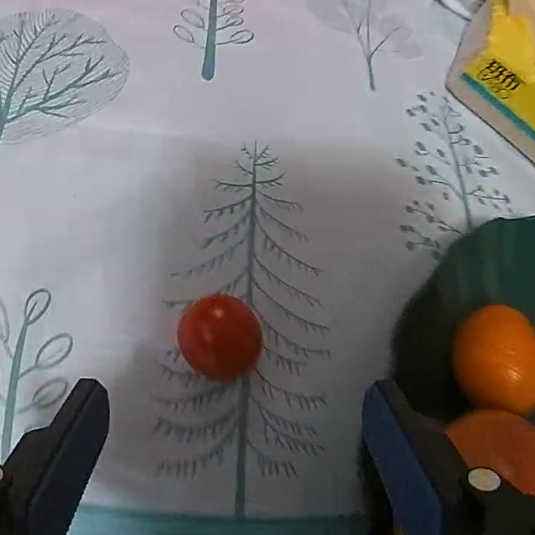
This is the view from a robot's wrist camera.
Query: If you faced the camera, which of your ears, right or left, would be farther from the green plate at (527, 252)?
1) right 2) left
Result: 1
Query: If a hand at the photo's centre retreats from the green plate at (527, 252), does it go left or right?
1) left 2) right
Result: 1
